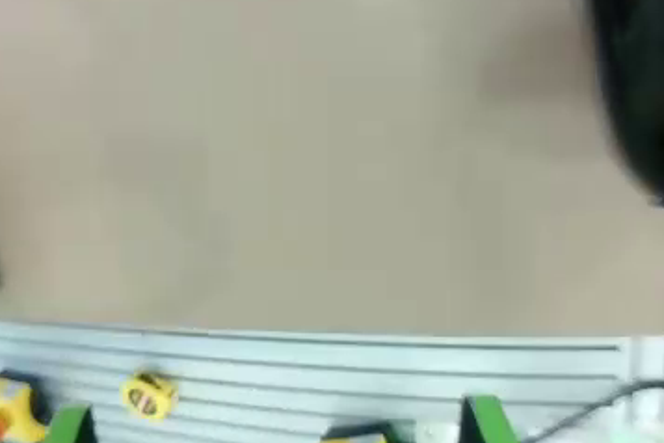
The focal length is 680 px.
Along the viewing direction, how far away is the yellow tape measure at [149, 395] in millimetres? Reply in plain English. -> Roughly 722 millimetres from the viewpoint.
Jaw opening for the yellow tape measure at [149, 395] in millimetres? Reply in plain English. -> About 56 millimetres, judging by the image.
